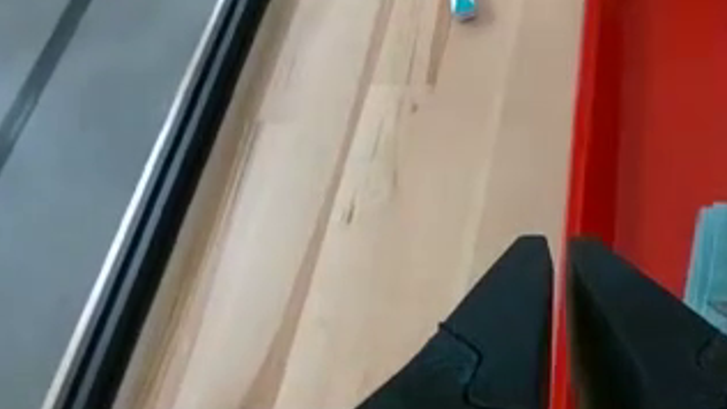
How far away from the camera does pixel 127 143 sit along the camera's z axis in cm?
180.1

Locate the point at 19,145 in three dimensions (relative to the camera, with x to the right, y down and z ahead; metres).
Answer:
(-0.805, -0.146, 1.940)

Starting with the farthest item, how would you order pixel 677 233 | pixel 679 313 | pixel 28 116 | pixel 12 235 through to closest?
pixel 28 116, pixel 12 235, pixel 677 233, pixel 679 313

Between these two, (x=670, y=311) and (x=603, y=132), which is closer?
(x=670, y=311)

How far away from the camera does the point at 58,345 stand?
1.611m

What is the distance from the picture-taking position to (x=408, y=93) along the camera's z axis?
0.453 m

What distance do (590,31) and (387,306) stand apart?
0.186m

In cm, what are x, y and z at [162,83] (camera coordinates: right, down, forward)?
(-46.3, -28.9, 184.9)

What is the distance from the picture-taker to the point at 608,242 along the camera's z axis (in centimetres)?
35.6

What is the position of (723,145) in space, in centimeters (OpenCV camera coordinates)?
(18.4, -2.9, 35.6)

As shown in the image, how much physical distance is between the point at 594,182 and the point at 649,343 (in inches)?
12.10

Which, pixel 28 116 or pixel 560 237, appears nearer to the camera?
pixel 560 237

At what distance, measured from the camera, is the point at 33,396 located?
158.0 centimetres

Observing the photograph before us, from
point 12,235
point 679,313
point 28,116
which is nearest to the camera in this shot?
point 679,313

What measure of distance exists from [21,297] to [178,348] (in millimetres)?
1411

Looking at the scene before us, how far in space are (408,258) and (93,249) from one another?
4.644 ft

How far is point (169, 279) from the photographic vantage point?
1.509ft

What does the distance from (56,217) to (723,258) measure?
5.487 ft

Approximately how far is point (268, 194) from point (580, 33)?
209mm

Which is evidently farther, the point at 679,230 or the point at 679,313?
the point at 679,230

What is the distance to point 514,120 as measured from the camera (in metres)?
0.414

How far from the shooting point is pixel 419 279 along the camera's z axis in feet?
1.299

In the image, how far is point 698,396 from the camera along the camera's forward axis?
59 mm
